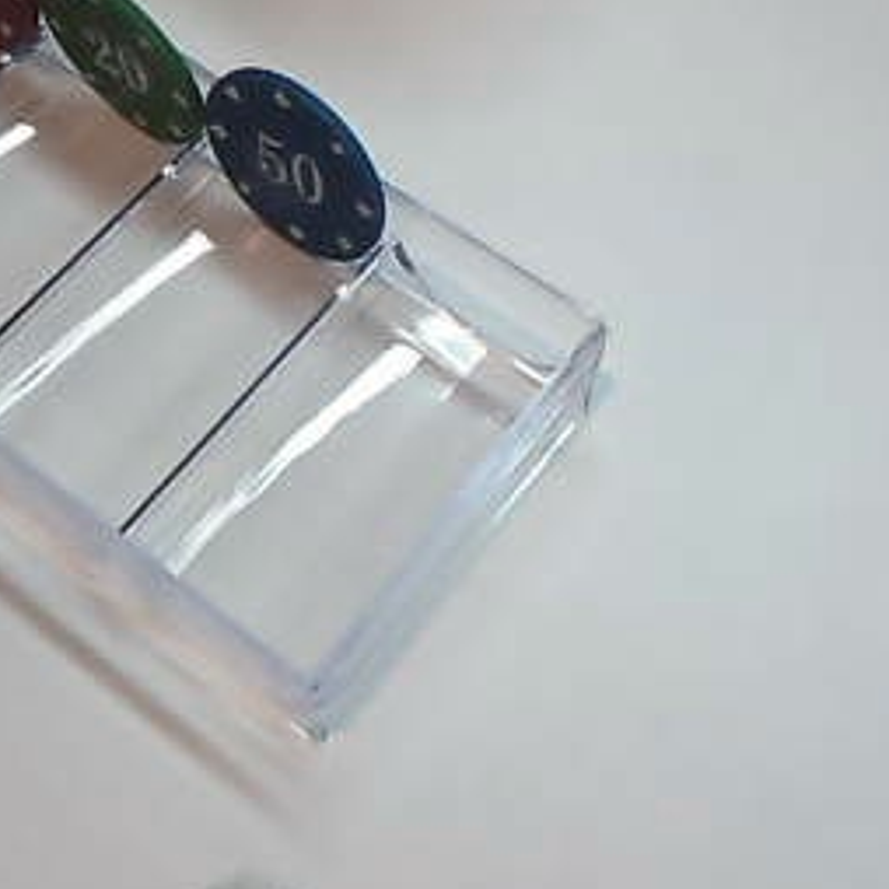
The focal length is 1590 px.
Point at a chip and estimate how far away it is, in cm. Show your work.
Pixel: (285, 145)
Endpoints: (217, 84), (377, 244)
Size in the image = √((377 − 217)² + (244 − 84)²) = 226 px
Physical size ≈ 3.8 cm
Distance = focal length × physical size ÷ size in the image = 1590 × 3.8 ÷ 226 = 26.7 cm
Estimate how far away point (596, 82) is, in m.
0.30
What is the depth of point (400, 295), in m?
0.28
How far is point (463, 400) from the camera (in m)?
0.27
